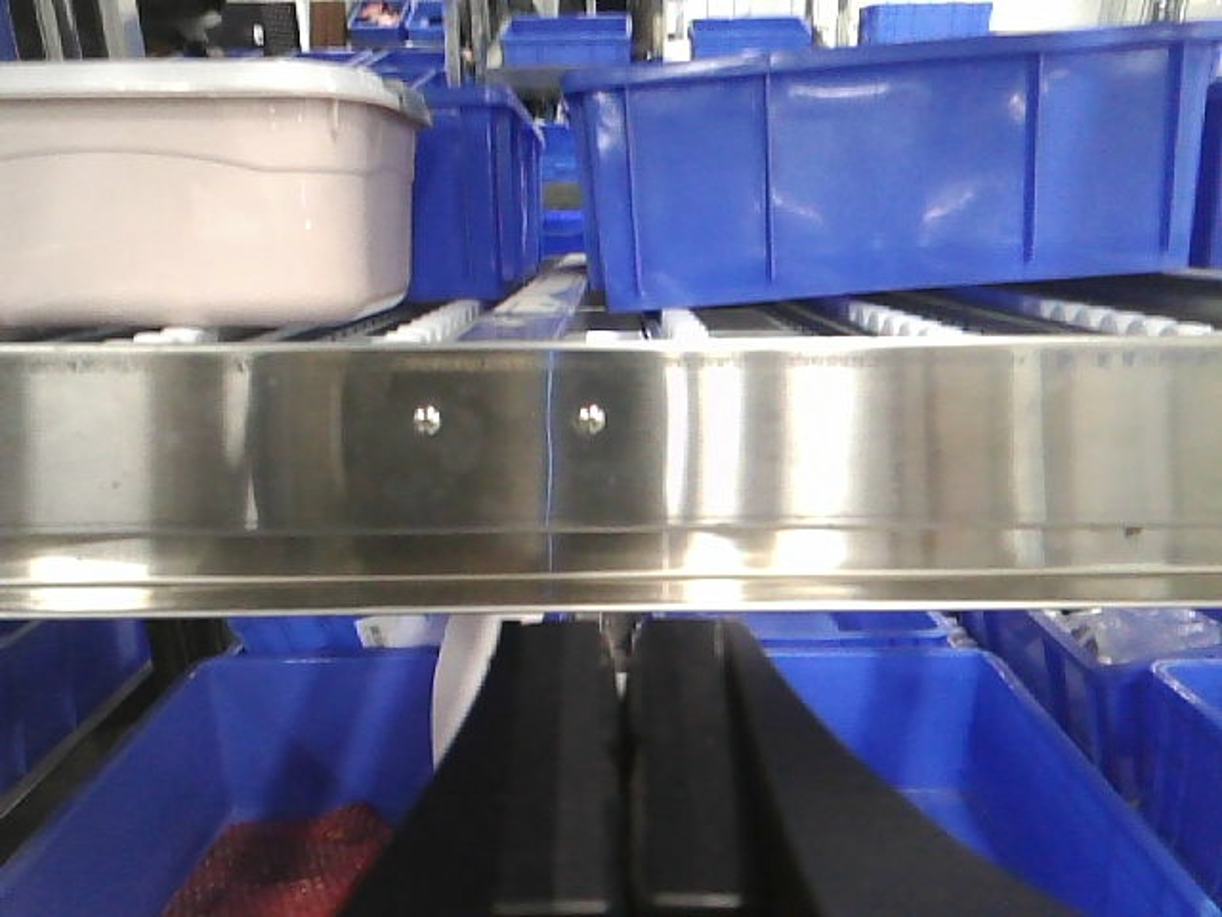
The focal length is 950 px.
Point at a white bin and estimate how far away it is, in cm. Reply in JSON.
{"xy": [180, 191], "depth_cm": 55.8}
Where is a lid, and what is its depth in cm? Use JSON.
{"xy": [41, 77], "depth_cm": 52.8}
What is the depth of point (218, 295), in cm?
57.9
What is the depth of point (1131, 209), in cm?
68.9
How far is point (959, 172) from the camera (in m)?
0.681
